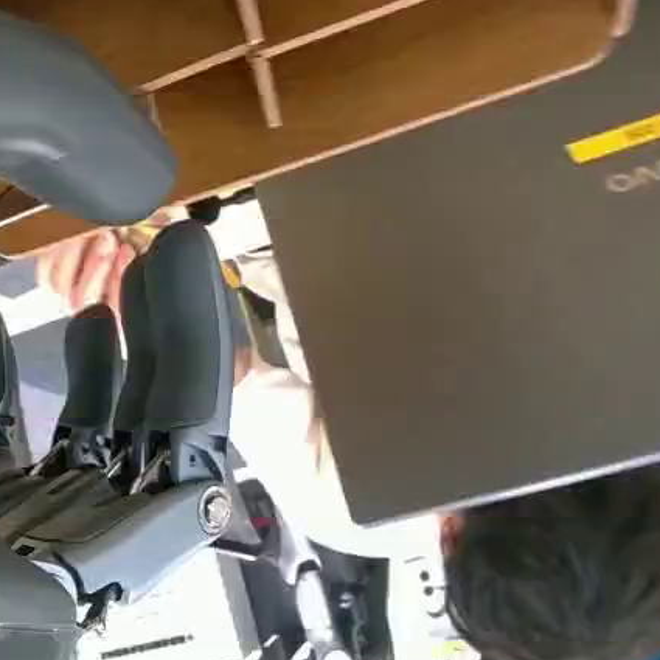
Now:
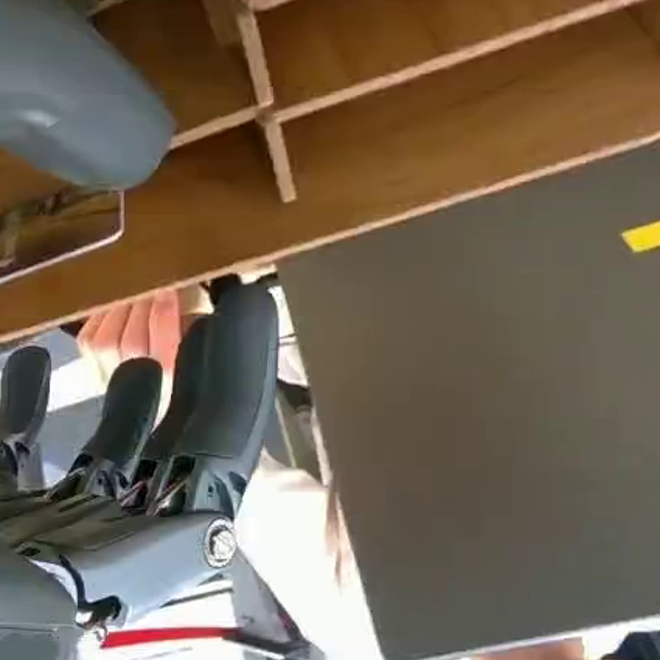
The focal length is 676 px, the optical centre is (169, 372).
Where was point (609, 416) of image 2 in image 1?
[549, 311]
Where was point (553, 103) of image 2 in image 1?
[503, 35]
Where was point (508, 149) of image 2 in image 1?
[463, 78]
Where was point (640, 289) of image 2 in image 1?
[581, 198]
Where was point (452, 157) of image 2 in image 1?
[416, 85]
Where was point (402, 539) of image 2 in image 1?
[372, 423]
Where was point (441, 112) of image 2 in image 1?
[407, 44]
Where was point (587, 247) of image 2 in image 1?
[535, 160]
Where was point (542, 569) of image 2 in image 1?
[489, 441]
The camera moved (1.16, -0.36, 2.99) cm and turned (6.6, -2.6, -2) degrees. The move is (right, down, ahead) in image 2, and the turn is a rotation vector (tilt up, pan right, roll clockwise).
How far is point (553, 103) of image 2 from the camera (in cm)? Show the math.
In image 1: (503, 35)
Lens distortion: small
With the camera's turn undone = (503, 35) rotated by (-6.6, 2.6, 2) degrees = (535, 133)
Parallax in y = 133 - 103 = 30 px
Pixels from centre = 133 - 372 = -239 px
Depth = (focal length × move down - pixels from centre × move ahead) / parallax = (676 × (-0.36) - (-239) × 2.99) / 30 = (-243.36 - (-714.61)) / 30 = 471.25 / 30 = 15.7 cm
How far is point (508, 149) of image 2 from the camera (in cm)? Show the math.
In image 1: (463, 78)
Lens distortion: small
With the camera's turn undone = (463, 78) rotated by (-6.6, 2.6, 2) degrees = (496, 172)
Parallax in y = 172 - 149 = 23 px
Pixels from centre = 172 - 372 = -200 px
Depth = (focal length × move down - pixels from centre × move ahead) / parallax = (676 × (-0.36) - (-200) × 2.99) / 23 = (-243.36 - (-598)) / 23 = 354.64 / 23 = 15.4 cm
